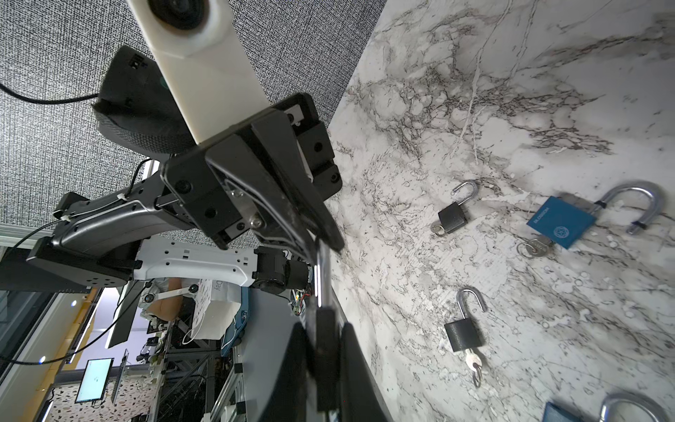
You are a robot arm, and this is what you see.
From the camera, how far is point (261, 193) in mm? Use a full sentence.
In camera coordinates, point (261, 193) has a depth of 101 millimeters.
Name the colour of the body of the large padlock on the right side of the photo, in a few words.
Blue
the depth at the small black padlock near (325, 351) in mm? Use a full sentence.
The small black padlock near (325, 351) has a depth from the camera of 76 millimeters.
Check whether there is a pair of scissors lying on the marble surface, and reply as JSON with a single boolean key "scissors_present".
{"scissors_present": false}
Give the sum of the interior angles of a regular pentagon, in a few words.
540 degrees
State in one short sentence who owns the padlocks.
I can't tell from the photo who owns them.
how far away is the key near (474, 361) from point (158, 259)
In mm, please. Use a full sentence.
The distance separating point (158, 259) and the key near (474, 361) is roughly 464 millimeters.
